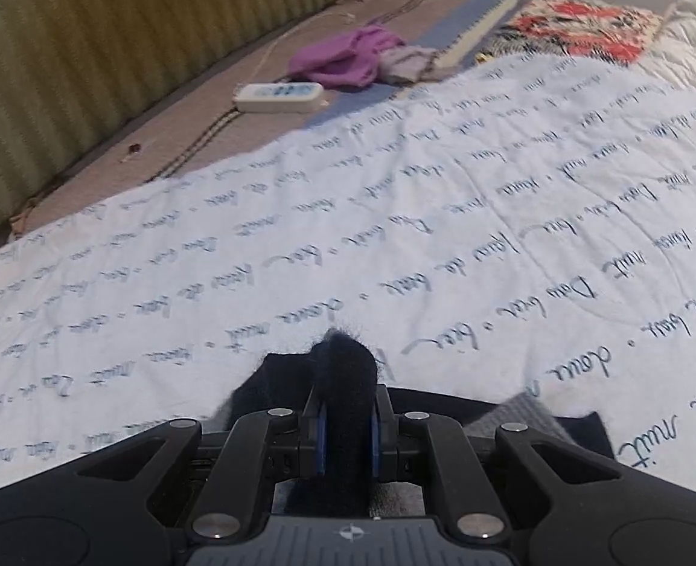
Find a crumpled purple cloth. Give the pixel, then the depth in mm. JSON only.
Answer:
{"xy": [346, 57], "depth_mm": 774}

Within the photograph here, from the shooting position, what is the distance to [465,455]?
0.265 feet

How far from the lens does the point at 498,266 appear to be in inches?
13.32

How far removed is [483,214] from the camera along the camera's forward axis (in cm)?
38.3

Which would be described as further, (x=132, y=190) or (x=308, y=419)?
(x=132, y=190)

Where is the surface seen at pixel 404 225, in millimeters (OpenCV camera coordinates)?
(50, -50, 390)

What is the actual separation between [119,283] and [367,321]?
10.43 inches

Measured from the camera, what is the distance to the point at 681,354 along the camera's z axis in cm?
24.1

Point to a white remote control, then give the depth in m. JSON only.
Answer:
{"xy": [277, 95], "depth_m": 0.750}

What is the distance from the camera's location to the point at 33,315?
413 millimetres

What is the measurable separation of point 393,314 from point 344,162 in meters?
0.226

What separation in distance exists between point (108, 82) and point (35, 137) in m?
0.215

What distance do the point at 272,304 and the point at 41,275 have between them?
0.334 m

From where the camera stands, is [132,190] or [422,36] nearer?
[132,190]

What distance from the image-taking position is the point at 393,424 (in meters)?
0.103

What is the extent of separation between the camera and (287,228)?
0.421 m

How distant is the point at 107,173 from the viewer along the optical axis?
2.572 ft

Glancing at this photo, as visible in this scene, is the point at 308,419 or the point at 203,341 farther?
the point at 203,341

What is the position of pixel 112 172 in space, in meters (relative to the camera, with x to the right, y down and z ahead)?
(-0.461, -0.218, 0.778)
